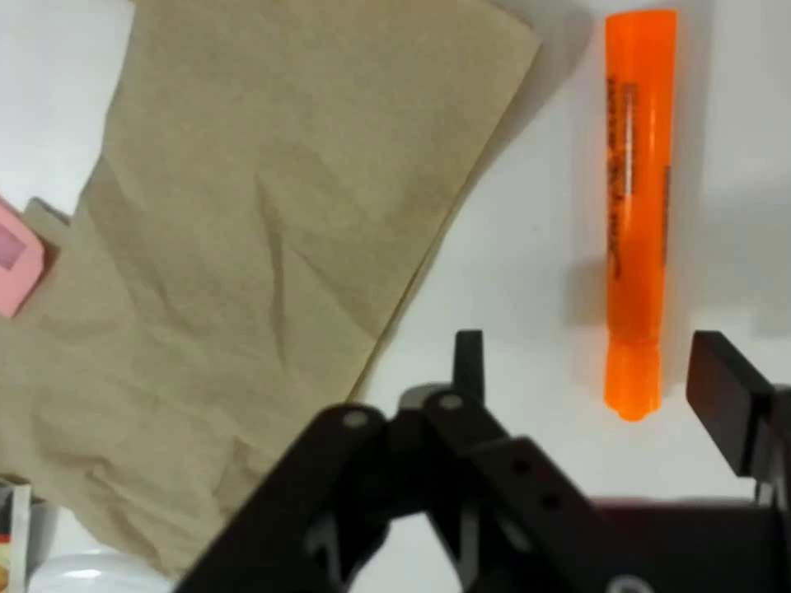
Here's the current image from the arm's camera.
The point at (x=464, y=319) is 0.0 cm above the table.
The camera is 18.1 cm above the table.
